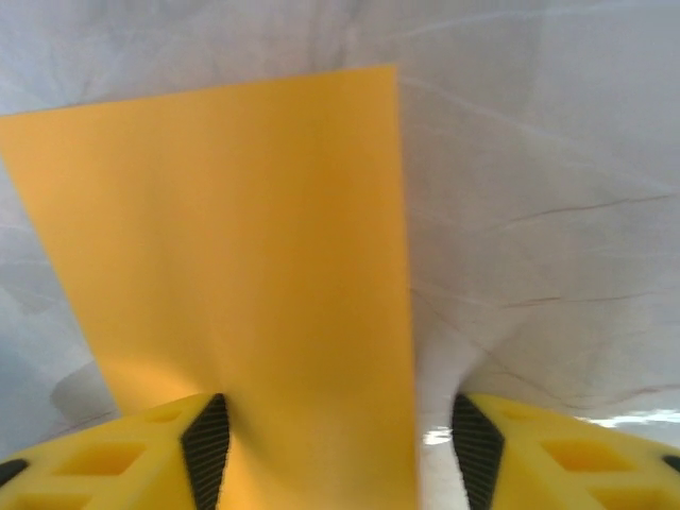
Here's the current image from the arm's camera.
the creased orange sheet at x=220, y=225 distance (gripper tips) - 0.05 m
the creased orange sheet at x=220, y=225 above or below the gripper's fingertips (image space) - above
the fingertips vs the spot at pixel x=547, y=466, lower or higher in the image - higher
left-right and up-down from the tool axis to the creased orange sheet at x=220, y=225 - left: 0.02 m, then up: 0.04 m
